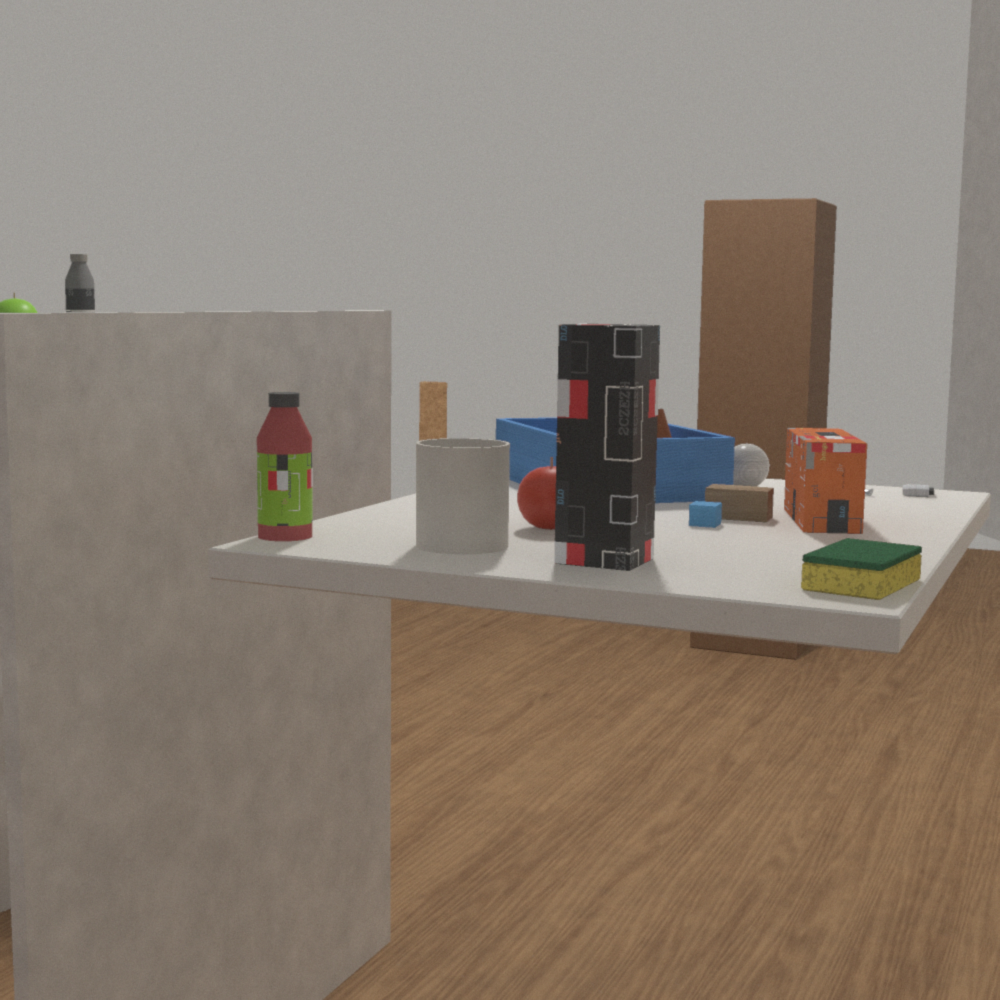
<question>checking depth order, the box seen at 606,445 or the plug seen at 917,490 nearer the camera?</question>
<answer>Should be the box.</answer>
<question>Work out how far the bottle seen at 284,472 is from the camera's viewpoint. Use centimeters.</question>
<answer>Looks like 134 centimeters.</answer>
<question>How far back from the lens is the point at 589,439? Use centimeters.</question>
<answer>I'd estimate 123 centimeters.</answer>
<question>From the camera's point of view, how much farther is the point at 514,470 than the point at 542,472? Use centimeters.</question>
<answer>39 centimeters farther.</answer>
